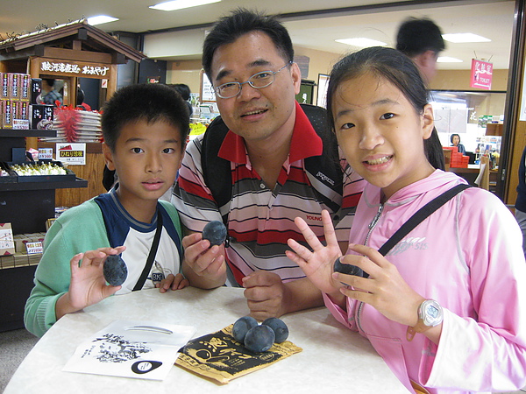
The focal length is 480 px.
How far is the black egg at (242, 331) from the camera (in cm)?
114.5
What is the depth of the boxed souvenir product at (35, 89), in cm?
326.6
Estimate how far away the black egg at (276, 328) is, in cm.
114.0
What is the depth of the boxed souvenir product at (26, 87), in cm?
311.9
